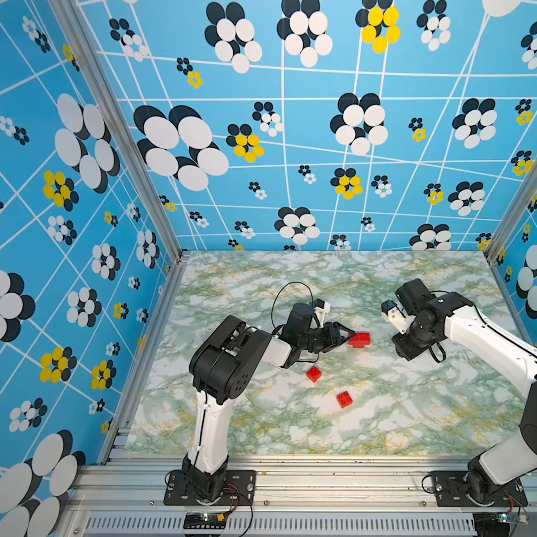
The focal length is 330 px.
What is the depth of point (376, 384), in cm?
91.2
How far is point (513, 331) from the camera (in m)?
1.022
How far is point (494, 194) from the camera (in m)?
1.059
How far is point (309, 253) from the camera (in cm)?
123.4
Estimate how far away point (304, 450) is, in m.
0.809
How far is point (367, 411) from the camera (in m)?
0.872
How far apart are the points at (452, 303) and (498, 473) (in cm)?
32.8
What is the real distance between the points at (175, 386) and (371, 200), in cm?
82.5
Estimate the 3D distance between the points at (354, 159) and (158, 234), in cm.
71.2
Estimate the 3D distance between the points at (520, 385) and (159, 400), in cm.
84.3
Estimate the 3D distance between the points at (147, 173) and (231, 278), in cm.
41.4
